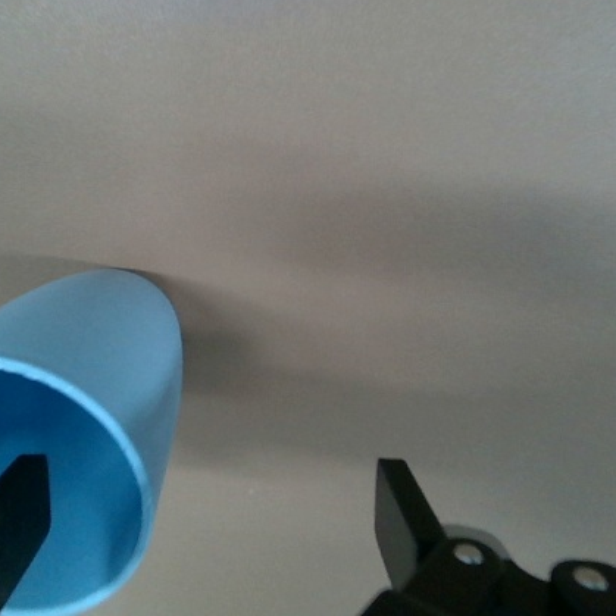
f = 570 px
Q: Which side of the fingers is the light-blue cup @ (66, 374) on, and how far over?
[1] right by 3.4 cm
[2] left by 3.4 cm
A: [2]
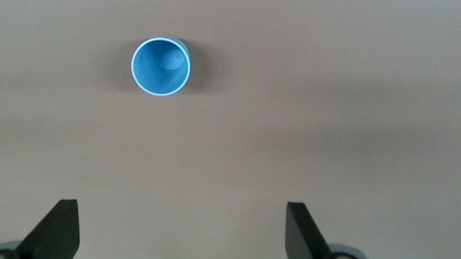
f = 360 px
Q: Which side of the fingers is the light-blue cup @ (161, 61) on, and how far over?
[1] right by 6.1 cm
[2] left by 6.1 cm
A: [2]
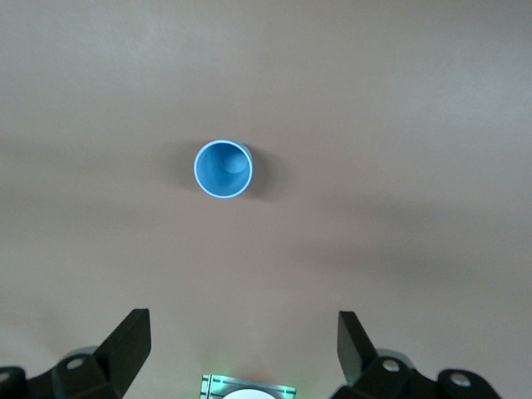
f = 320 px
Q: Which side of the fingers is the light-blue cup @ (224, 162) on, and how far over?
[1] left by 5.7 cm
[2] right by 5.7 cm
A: [1]
